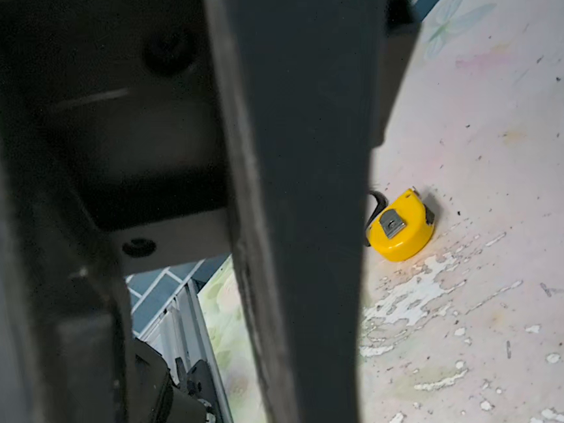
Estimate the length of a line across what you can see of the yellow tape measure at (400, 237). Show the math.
Physical span ≈ 6.0 cm
Opposite edges: (400, 196), (400, 261)
Span in pixels = 261 - 196 = 65 px
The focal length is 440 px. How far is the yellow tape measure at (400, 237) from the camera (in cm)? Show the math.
Distance from the camera = focal length · physical span / span in pixels = 440 · 6.0 / 65 = 40.6 cm
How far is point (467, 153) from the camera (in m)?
0.420
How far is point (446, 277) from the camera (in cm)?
36.8
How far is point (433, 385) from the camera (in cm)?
32.8
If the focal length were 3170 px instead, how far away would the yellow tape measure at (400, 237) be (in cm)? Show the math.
Distance from the camera = focal length · physical span / span in pixels = 3170 · 6.0 / 65 = 292.6 cm
